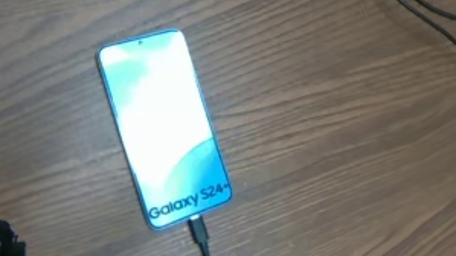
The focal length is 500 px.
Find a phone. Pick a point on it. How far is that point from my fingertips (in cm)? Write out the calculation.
Where the fingertips would meet: pixel (258, 249), depth ≈ 9.5 cm
Phone: pixel (156, 96), depth ≈ 42.0 cm
Ahead = object depth - fingertip depth = 42.0 - 9.5 = 32.5 cm
Right of the fingertips ≈ -9.0 cm
Down from the fingertips ≈ -1.5 cm
Distance = √(ahead² + right² + down²) = √(32.5² + (-9.0)² + (-1.5)²) = 33.8 cm
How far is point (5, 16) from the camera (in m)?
0.396
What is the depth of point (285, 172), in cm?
45.8
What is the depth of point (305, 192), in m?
0.461
